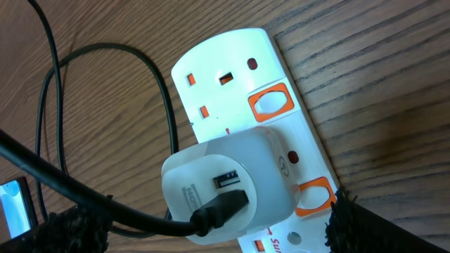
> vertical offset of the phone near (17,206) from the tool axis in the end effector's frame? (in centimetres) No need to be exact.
16 down
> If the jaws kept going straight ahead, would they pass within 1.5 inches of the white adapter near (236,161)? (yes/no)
yes
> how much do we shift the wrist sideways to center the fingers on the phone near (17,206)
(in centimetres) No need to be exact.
29 to the left
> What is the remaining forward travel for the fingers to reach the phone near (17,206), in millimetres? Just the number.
167
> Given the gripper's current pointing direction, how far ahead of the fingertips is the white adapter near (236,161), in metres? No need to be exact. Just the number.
0.01
